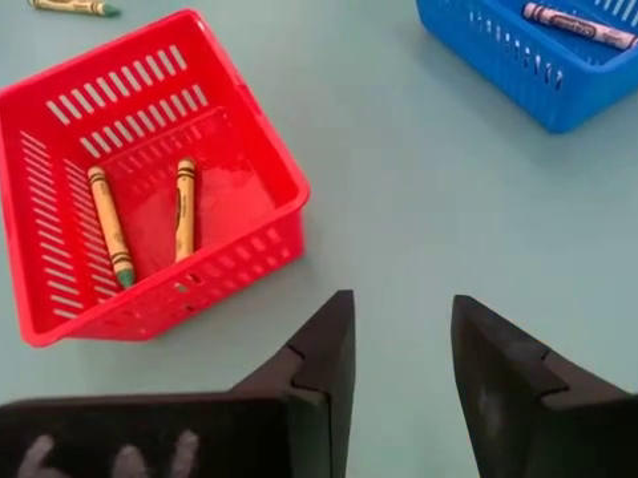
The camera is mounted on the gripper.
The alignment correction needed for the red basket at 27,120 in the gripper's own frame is 18.7 centimeters to the left and 3.7 centimeters up.
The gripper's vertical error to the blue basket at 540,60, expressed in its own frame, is 6.5 centimeters up.
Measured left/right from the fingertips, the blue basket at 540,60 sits 7.3 centimeters to the right.
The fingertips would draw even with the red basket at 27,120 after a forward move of 13.4 centimeters.
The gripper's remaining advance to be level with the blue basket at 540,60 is 13.0 centimeters.
